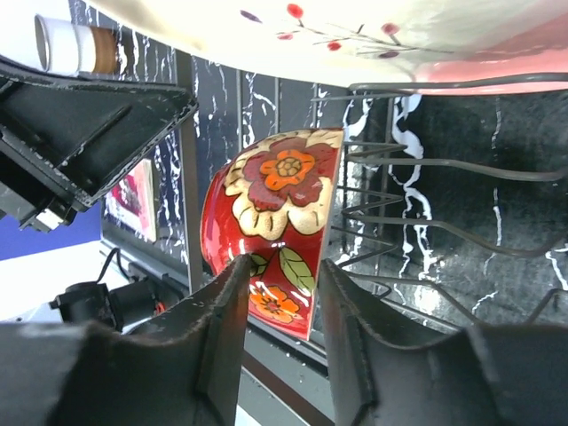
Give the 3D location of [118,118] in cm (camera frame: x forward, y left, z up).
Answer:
(18.2, 8.9, 5.2)

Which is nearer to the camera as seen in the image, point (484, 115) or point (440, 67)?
point (440, 67)

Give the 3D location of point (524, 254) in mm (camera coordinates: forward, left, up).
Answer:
(188, -130, -20)

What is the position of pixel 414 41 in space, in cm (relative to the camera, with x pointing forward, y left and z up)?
(13.9, -5.1, 7.1)

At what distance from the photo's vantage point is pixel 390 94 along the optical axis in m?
0.22

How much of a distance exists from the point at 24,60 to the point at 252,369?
743mm

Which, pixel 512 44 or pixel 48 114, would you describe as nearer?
pixel 512 44

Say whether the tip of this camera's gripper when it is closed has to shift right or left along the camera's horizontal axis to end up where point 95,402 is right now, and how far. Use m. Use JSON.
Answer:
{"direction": "left", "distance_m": 0.020}

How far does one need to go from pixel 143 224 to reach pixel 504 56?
1.765 ft

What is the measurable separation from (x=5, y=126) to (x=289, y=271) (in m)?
0.14

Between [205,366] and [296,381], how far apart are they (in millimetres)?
312

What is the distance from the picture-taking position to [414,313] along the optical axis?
24.4 centimetres

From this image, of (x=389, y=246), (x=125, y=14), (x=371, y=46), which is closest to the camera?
(x=125, y=14)

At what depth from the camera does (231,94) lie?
0.35 m

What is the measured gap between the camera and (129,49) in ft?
1.65

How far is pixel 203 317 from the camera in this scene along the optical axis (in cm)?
8.2

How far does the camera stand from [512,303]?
19.8cm

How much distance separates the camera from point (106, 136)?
0.595 ft

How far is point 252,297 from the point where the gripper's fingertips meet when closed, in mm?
21

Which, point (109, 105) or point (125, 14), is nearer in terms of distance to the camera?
point (125, 14)

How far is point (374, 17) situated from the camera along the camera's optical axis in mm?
121

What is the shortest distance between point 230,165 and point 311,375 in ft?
0.82

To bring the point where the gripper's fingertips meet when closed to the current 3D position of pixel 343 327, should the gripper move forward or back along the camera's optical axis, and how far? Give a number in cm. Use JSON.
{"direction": "back", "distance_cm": 6.0}

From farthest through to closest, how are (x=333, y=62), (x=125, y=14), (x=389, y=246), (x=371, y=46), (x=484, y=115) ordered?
(x=389, y=246)
(x=484, y=115)
(x=333, y=62)
(x=371, y=46)
(x=125, y=14)

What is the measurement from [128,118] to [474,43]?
167 millimetres

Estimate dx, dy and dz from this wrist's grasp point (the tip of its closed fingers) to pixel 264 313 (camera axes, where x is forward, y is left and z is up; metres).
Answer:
(0.007, 0.009, -0.024)

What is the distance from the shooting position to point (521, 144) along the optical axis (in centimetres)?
18.1
